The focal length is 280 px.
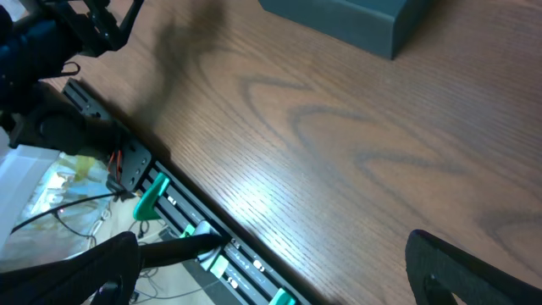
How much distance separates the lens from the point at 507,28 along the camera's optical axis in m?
0.28

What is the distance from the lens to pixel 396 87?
318 mm

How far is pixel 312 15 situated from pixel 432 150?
21.1cm

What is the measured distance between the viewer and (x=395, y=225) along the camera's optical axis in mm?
296

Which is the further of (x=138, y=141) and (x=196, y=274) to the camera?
(x=138, y=141)

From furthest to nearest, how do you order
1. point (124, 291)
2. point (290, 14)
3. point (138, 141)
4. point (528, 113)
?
point (138, 141) > point (290, 14) > point (528, 113) > point (124, 291)

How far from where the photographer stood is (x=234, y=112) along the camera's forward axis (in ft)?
1.31

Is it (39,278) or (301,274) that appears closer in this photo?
(39,278)

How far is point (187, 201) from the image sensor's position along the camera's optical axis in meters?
0.38

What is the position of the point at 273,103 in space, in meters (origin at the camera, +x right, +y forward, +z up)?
(0.008, 0.377, 0.065)

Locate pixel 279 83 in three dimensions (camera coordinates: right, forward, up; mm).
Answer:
(15, 379, 94)

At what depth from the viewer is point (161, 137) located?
1.470ft

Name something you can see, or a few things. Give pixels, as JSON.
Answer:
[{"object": "floor", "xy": [179, 281]}]

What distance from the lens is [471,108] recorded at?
0.936ft

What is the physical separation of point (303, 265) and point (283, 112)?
19.5 cm

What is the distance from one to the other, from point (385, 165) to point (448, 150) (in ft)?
0.21

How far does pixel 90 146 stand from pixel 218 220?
0.737 ft

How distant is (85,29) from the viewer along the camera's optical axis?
31.4 centimetres
